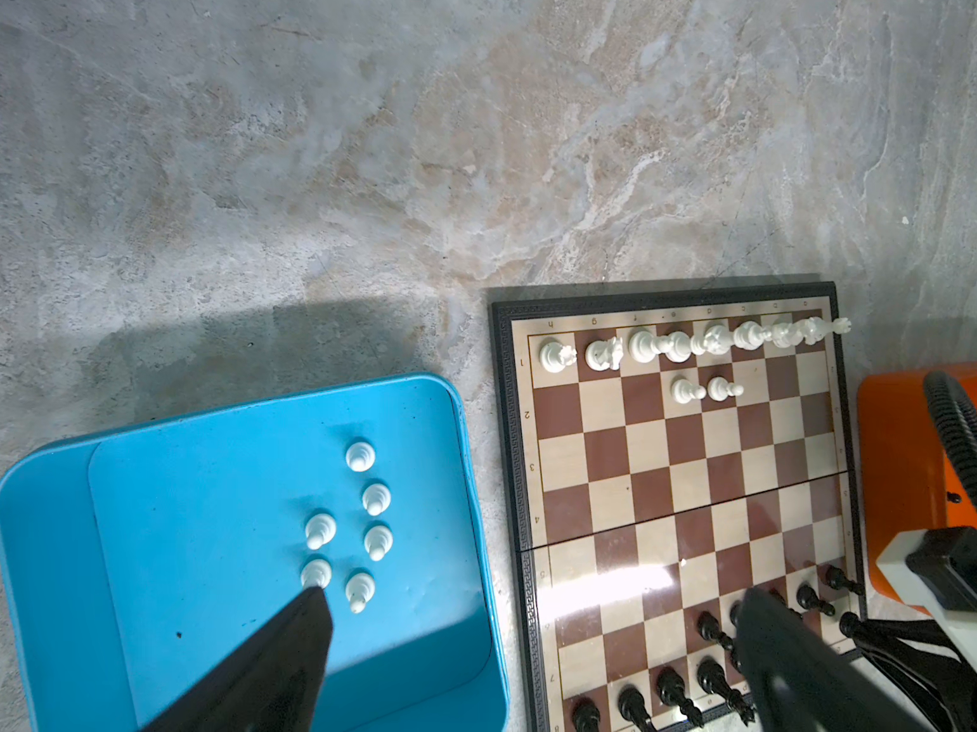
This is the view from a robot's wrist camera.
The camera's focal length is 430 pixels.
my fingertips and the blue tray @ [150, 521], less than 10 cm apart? No
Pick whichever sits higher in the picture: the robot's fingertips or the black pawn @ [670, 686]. The robot's fingertips are higher in the picture.
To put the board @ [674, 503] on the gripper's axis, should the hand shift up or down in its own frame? In the end effector's frame, pointing straight at the board @ [674, 503] requires the gripper to move down.
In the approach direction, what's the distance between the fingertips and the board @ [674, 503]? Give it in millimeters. Along where the gripper points, the separation between its tips and the board @ [674, 503] is 164 mm.
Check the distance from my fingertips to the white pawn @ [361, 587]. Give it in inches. Straight-line range from the fingertips to the white pawn @ [361, 587]: 7.7 in.
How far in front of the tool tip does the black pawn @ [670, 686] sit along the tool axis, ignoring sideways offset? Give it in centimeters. The black pawn @ [670, 686] lies ahead of the gripper tips, along the gripper axis, by 10.4 cm.
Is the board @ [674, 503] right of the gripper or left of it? In this image, the board @ [674, 503] sits on the gripper's right.
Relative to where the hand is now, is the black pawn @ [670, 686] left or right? Aligning the TCP with the black pawn @ [670, 686] requires a shift to the right.
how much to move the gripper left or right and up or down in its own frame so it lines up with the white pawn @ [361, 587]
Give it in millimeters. To center the white pawn @ [361, 587] on the tool axis, the gripper moves 97 mm to the left and 132 mm down.
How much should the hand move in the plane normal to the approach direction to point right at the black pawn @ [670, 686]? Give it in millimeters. The sideways and vertical offset from the gripper's axis to the black pawn @ [670, 686] is 95 mm to the right and 224 mm down.
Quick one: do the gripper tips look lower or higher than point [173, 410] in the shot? In the shot, the gripper tips appear lower than point [173, 410].
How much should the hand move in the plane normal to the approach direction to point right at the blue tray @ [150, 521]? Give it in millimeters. The sideways and vertical offset from the gripper's axis to the blue tray @ [150, 521] is 197 mm to the left and 81 mm down.
